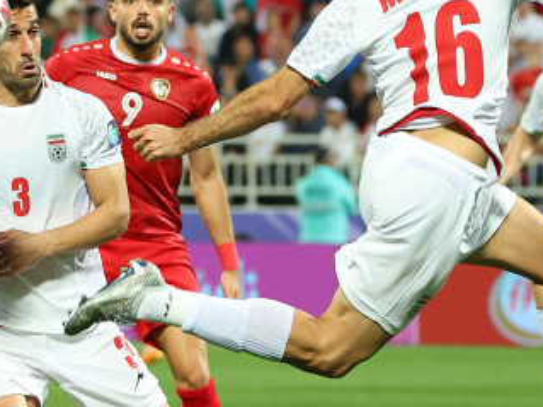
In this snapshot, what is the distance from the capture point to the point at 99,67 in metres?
16.7

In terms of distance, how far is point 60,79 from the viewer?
16.6 metres

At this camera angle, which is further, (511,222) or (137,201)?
(137,201)

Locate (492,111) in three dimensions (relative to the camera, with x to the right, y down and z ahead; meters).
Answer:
(0.91, -0.38, 12.85)

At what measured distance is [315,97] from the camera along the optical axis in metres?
39.4

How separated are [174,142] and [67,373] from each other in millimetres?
1032

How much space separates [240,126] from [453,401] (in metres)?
13.9

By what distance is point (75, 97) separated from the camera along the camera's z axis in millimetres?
13167

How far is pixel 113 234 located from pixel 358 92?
1019 inches

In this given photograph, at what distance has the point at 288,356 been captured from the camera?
12769mm

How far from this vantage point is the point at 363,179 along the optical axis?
12961mm

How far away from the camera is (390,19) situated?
41.5 feet

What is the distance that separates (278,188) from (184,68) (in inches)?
808

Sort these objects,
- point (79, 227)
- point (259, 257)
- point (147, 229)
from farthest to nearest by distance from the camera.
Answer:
point (259, 257)
point (147, 229)
point (79, 227)

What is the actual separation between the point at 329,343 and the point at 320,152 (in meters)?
23.4

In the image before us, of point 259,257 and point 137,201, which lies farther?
point 259,257

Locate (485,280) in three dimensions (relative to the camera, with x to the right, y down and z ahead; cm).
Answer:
(236, 84, 3443)

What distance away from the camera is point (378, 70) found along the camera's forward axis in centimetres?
1294

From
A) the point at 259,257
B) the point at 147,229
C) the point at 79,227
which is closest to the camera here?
the point at 79,227

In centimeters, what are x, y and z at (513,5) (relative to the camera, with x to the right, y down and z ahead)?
(100, -81, 1287)

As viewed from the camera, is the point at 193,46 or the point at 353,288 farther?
the point at 193,46

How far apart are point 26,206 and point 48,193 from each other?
0.11 meters

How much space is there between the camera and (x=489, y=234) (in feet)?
42.6
